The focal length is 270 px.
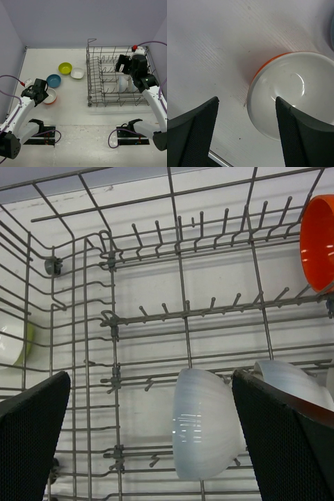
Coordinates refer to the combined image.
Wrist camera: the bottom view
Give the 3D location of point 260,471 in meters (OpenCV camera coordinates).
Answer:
(0.040, 0.059, 0.117)

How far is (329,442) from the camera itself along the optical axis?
0.234 ft

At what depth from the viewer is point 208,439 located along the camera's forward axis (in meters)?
0.247

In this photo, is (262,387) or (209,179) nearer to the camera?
(262,387)

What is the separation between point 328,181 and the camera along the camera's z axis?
1.446ft

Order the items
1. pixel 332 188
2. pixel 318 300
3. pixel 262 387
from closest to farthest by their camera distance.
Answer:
1. pixel 262 387
2. pixel 318 300
3. pixel 332 188

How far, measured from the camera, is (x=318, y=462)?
0.076 meters

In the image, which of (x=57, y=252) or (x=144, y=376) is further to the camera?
(x=57, y=252)

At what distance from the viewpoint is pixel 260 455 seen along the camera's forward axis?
117 millimetres

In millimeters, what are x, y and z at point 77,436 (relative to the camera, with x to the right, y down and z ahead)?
(-136, 156, 405)

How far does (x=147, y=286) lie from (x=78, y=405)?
0.217 m

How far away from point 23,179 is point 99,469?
0.544m

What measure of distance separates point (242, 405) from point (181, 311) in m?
0.278

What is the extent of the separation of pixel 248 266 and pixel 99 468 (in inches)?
14.69

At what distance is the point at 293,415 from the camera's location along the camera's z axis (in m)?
0.089

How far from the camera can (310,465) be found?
8.0cm

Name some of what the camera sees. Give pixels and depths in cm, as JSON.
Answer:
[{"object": "ribbed white bowl", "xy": [204, 424], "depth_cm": 24.5}, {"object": "rack", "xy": [184, 316], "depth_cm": 40.6}]

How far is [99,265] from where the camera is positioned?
0.454 meters
